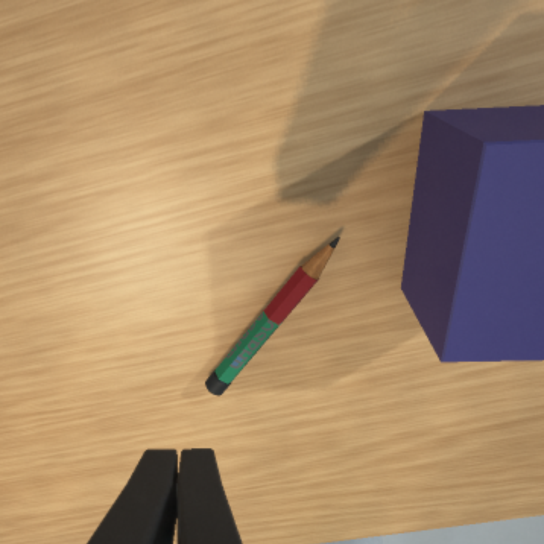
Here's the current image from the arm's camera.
Prompt: Looking at the image, does the block seen at <512, 230> sit to the right of the end effector? Return a boolean.
Response: true

Prompt: Looking at the image, how far left or right of the fingertips is the pencil seen at <269, 319>?
Response: 34 millimetres right

Prompt: Compared with the jaws, is the spot at <502, 455> on the left or the right?
Response: right

Prompt: Left or right: which way must the jaws travel to line up with the spot at <175, 371>?
Response: left

Prompt: Compute the distance along the gripper's forward axis from the finger tips to the block seen at <512, 230>.
Response: 22 millimetres

Prompt: What's the distance to the pencil seen at <269, 319> from the camera position?
Response: 217 millimetres

Prompt: How far should I advance the hand so its fingertips are level with the spot at <502, 455>?
Response: 123 millimetres

